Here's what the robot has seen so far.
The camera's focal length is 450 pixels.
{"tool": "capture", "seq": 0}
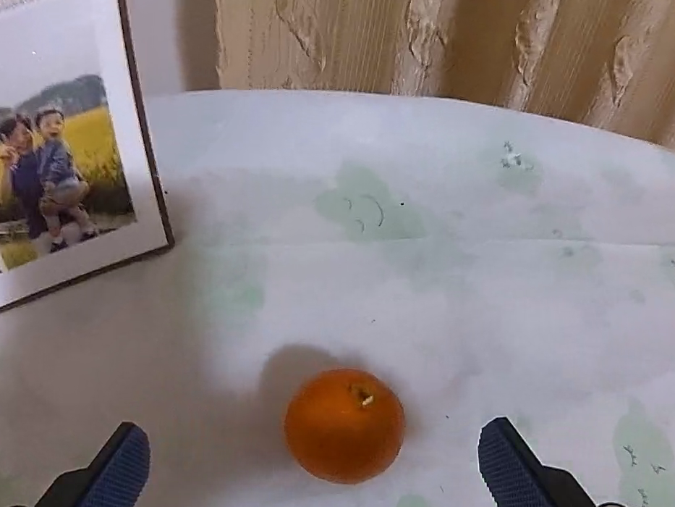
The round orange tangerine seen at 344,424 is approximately 3.8 cm in width.
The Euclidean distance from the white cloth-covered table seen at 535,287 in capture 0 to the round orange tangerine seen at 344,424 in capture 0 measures 13.7 cm.
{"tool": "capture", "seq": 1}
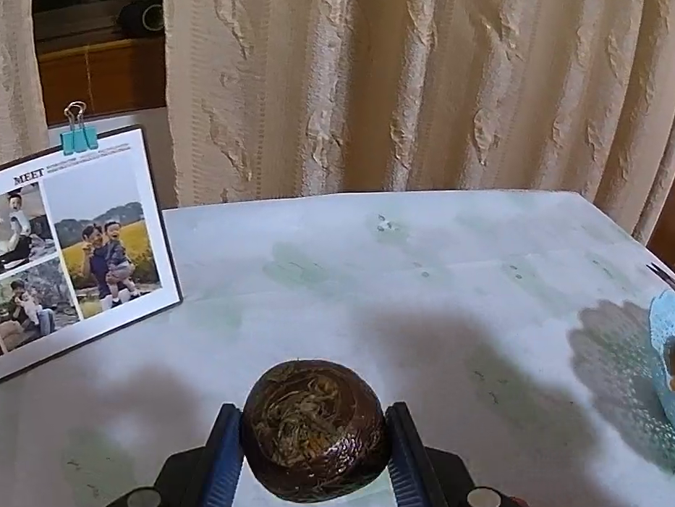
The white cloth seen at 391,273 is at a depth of 39.5 cm.
